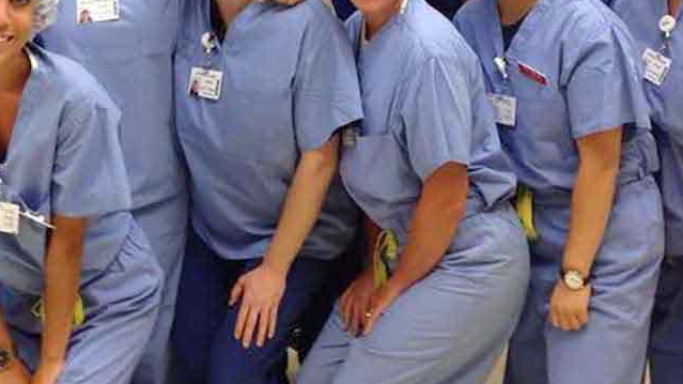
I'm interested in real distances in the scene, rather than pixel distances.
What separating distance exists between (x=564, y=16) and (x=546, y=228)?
39 centimetres

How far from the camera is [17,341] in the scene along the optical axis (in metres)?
2.21

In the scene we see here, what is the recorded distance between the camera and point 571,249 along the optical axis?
7.22 ft

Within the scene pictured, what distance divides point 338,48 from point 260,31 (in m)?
0.14

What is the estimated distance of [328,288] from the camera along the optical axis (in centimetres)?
248

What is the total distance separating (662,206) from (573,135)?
248 millimetres

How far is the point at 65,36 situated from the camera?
2212mm

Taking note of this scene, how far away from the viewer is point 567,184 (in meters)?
2.23

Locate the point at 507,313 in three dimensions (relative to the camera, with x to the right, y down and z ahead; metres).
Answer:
(0.29, 0.22, 2.24)

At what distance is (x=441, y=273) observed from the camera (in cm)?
220

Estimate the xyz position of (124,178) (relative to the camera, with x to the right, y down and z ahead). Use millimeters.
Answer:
(-372, -23, 2072)

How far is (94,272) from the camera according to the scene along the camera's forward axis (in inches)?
85.3

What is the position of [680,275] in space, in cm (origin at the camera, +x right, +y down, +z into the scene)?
(64, 16, 242)

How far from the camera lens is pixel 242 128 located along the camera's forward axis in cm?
220

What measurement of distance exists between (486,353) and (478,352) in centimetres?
3

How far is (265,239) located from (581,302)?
1.91ft

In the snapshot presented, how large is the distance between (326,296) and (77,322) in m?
0.55

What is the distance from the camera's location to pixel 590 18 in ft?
7.08
